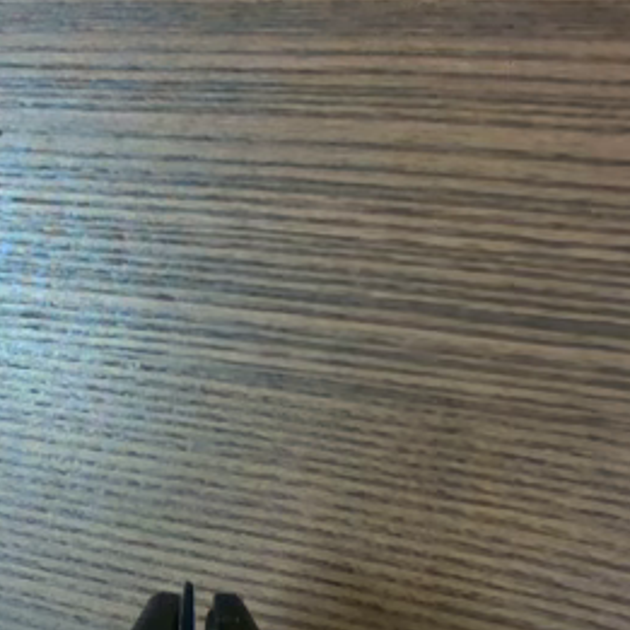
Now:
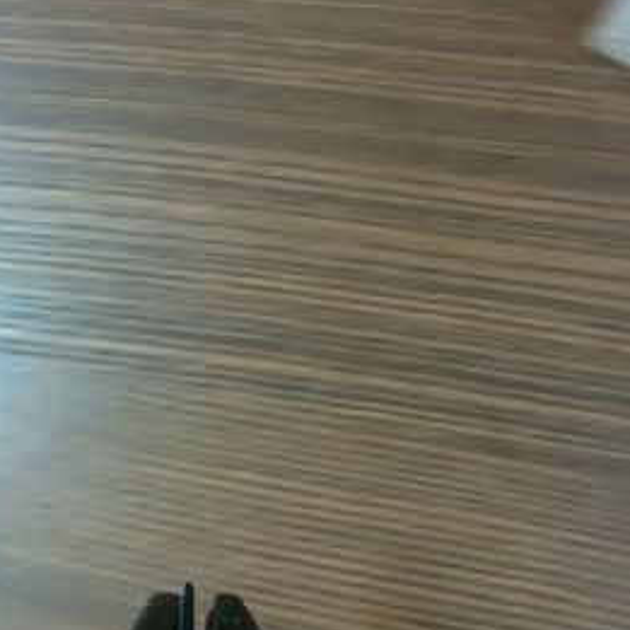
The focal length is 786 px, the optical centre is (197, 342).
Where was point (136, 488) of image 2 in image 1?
out of view
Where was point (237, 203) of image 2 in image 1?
out of view
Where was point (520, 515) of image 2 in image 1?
[292, 458]
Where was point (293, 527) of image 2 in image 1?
[34, 479]
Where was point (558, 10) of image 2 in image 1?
out of view
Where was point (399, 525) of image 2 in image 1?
[150, 474]
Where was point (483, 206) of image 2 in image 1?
[248, 71]
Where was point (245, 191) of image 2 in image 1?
out of view
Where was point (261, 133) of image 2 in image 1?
[0, 14]
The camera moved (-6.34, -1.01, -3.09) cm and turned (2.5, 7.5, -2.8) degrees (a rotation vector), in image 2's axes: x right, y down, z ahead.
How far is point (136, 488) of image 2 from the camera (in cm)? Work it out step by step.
Same point in image 1: out of view, so can't triangulate
Estimated depth ≈ 16.0 cm
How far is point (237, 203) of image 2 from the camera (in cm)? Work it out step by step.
Same point in image 1: out of view, so can't triangulate
Estimated depth ≈ 16.4 cm
